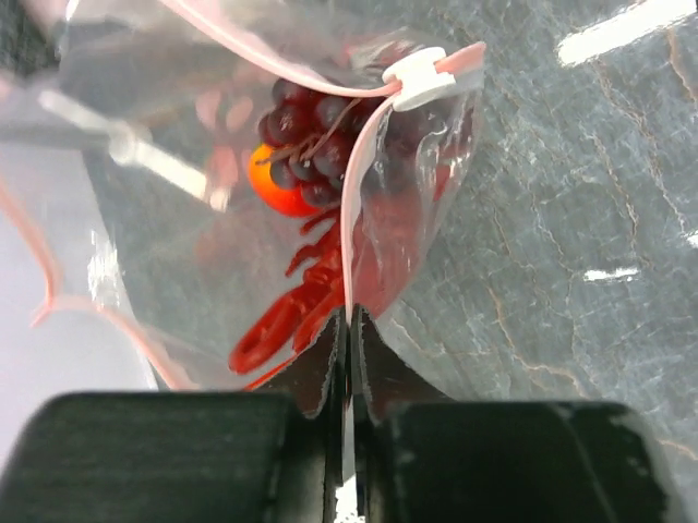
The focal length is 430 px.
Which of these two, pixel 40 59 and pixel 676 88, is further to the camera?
pixel 676 88

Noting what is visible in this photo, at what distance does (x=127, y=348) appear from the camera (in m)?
0.632

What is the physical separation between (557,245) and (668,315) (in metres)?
0.093

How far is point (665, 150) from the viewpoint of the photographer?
0.989 feet

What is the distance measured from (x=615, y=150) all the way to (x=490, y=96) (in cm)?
10.4

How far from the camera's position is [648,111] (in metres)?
0.302

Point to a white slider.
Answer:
(420,74)

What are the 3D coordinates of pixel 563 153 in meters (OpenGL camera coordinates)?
(0.163, 0.086, -0.332)

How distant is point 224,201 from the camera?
1.474ft

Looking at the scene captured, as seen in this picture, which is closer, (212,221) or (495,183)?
(495,183)

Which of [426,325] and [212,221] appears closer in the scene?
[426,325]

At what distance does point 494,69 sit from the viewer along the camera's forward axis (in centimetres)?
34.3

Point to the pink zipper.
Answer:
[351, 208]

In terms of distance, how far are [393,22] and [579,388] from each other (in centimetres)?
35.6

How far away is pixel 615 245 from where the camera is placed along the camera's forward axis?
0.327 meters

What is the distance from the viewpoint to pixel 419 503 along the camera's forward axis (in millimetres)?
29

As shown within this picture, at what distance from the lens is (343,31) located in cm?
39.7

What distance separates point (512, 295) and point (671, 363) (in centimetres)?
12.6

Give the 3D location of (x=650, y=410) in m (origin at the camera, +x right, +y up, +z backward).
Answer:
(0.235, -0.117, -0.337)
